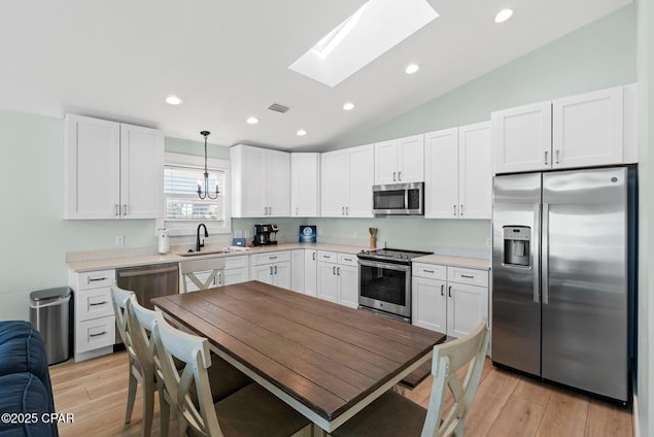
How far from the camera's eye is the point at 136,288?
312 centimetres

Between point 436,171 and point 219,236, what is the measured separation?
3138mm

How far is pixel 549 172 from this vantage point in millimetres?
2483

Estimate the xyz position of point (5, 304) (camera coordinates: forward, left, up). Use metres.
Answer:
(2.93, 3.13, -0.84)

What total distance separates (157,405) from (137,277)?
135 centimetres

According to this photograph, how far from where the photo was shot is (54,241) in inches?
124

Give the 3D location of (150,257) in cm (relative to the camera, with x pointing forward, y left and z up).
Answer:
(356, 208, -46)

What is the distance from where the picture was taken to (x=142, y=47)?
2.38 metres

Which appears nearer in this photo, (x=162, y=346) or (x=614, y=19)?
(x=162, y=346)

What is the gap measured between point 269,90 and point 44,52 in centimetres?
181

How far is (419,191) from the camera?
3660 mm

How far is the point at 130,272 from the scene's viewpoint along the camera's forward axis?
308 centimetres

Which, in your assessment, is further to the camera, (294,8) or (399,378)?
(294,8)

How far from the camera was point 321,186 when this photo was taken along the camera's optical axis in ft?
15.9

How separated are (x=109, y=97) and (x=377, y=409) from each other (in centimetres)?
347

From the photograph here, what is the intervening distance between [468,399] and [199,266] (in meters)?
2.38

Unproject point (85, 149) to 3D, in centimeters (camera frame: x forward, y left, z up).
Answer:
(310, 248, 71)

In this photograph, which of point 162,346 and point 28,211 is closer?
point 162,346

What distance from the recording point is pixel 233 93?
319 cm

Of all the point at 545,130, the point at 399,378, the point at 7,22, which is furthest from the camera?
the point at 545,130

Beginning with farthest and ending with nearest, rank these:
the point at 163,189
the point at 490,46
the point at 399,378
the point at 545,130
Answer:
1. the point at 163,189
2. the point at 490,46
3. the point at 545,130
4. the point at 399,378

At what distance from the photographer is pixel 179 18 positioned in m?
2.18

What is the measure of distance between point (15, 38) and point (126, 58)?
665 mm
